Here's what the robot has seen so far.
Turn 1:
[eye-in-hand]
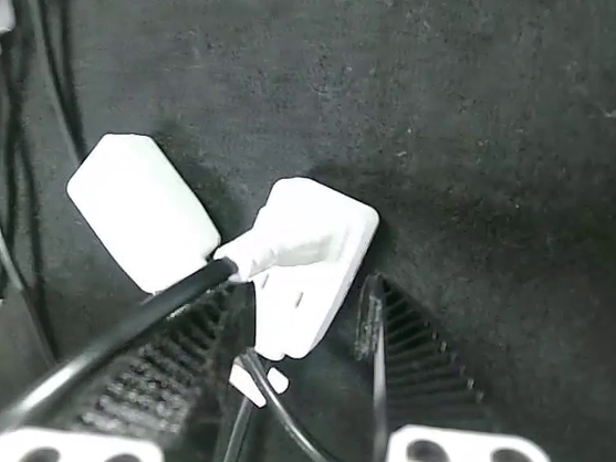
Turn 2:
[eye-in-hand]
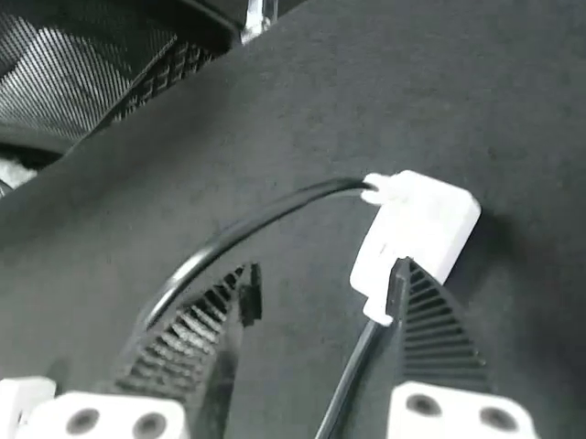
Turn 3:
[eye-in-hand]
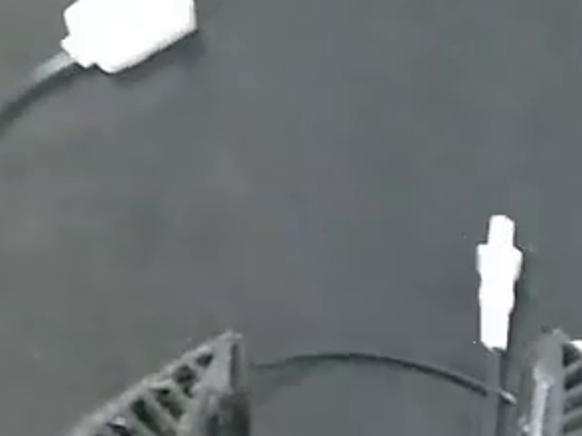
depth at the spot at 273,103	0.395 m
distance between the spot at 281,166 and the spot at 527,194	0.107 m
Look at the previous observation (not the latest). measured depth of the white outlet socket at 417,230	0.165 m
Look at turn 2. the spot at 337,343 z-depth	0.185 m
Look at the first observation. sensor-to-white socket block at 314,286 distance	0.160 m
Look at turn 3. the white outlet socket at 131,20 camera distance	0.399 m
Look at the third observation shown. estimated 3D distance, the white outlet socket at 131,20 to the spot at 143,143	0.058 m
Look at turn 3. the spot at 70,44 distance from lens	0.399 m
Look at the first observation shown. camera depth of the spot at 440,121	0.151 m
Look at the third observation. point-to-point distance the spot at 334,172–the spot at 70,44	0.131 m
